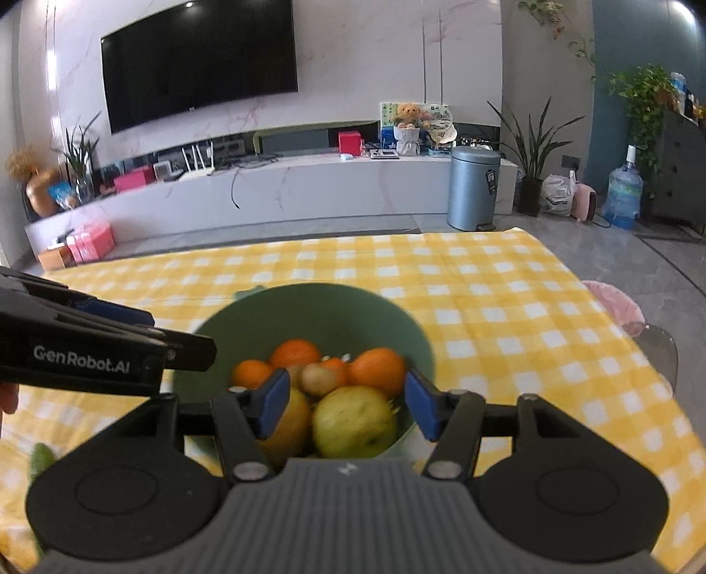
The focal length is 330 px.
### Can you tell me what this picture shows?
A black gripper is in front of a green bowl of fruit on a checkered tablecloth, with a living room behind it.

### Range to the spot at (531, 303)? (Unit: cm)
39.4

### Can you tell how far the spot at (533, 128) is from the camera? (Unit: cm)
160.7

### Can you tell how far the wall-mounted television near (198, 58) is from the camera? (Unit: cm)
130.3

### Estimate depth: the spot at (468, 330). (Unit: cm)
36.1

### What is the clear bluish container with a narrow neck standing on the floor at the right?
A large water bottle

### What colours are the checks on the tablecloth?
Yellow and white

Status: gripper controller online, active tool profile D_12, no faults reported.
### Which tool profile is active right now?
D_12

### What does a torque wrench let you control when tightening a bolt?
How much torque is applied

